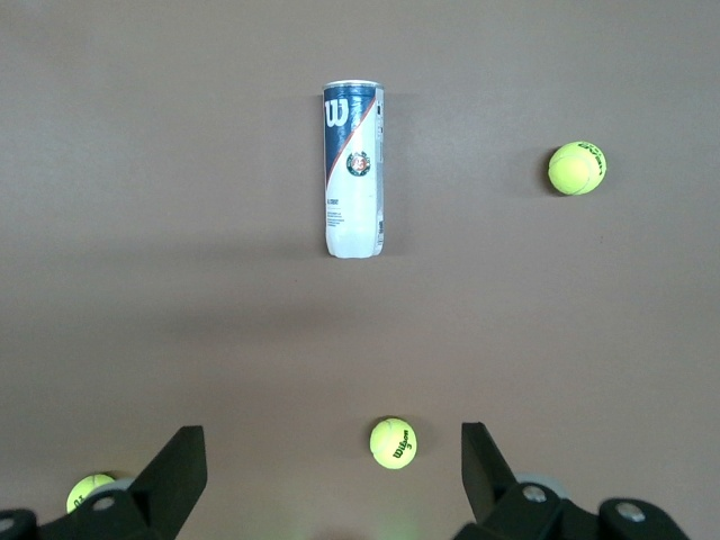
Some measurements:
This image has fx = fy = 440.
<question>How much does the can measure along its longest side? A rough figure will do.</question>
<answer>approx. 21 centimetres</answer>
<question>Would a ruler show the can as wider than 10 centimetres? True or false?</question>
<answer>false</answer>
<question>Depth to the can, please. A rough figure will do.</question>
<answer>approx. 51 centimetres</answer>
